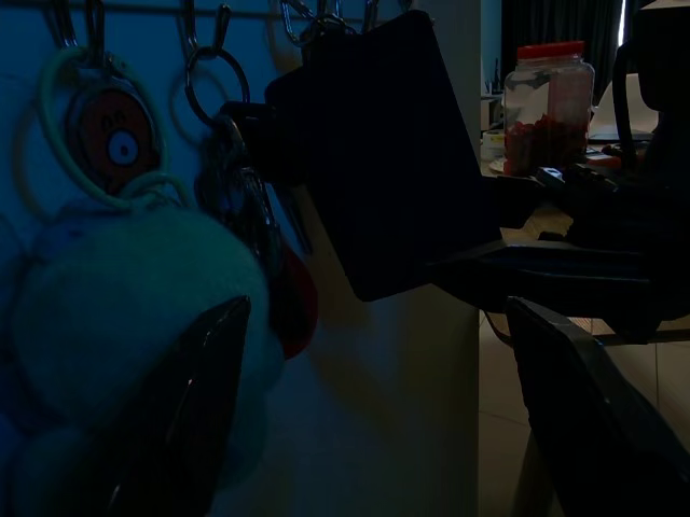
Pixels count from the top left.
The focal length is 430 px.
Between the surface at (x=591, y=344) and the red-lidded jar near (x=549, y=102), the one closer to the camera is the surface at (x=591, y=344).
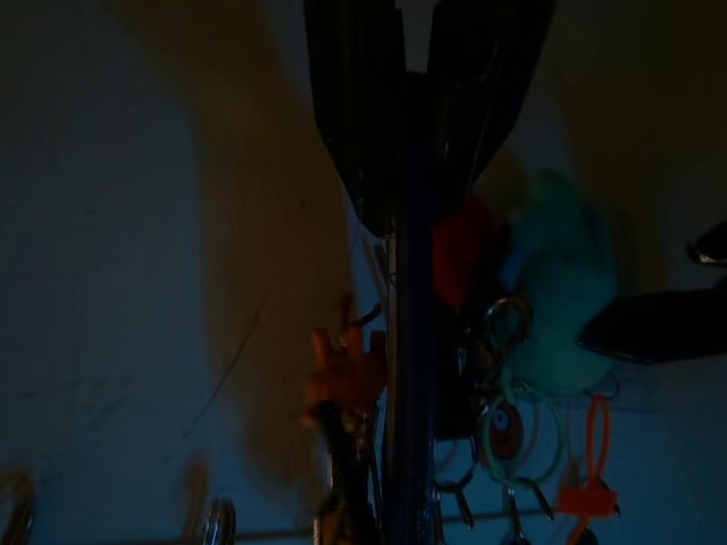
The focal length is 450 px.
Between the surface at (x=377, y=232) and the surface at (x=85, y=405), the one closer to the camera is the surface at (x=377, y=232).
